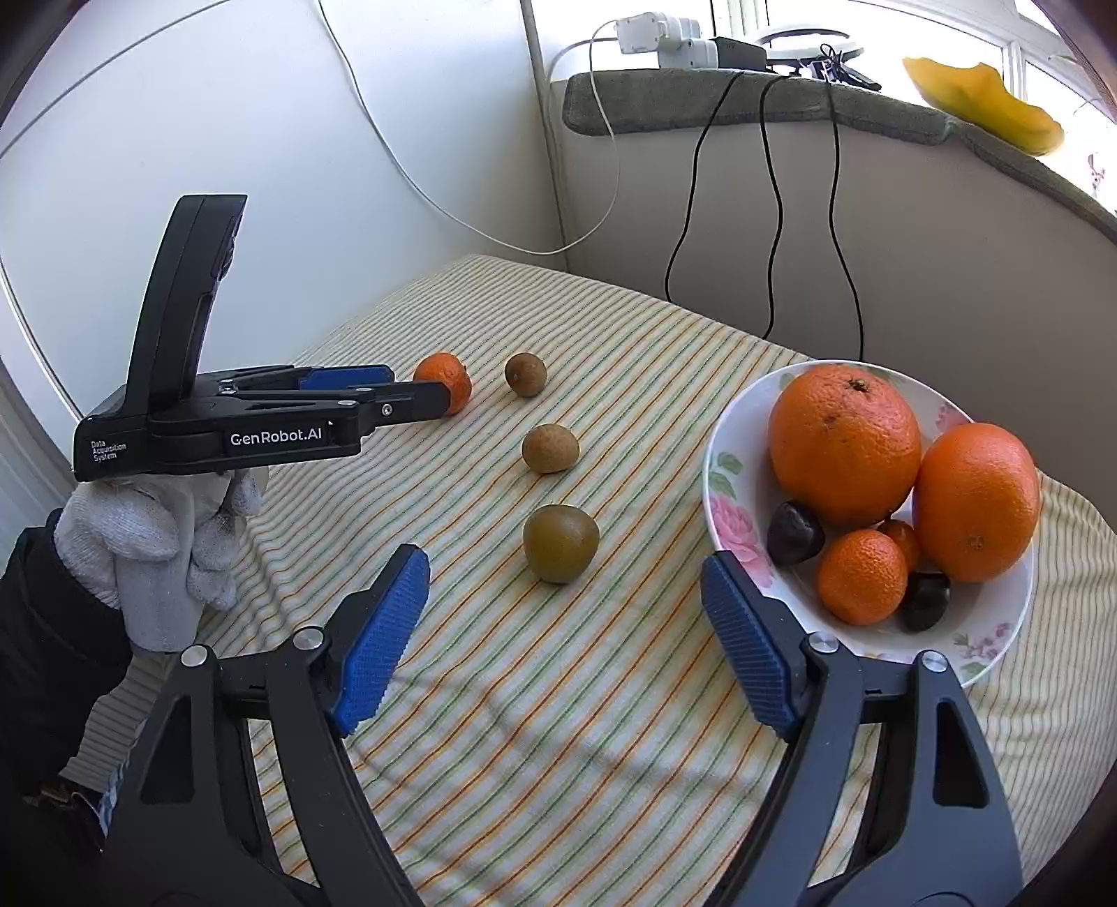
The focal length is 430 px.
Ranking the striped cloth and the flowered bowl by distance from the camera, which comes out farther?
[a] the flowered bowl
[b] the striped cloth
[a] the flowered bowl
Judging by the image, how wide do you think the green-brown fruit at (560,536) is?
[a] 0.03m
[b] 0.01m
[a] 0.03m
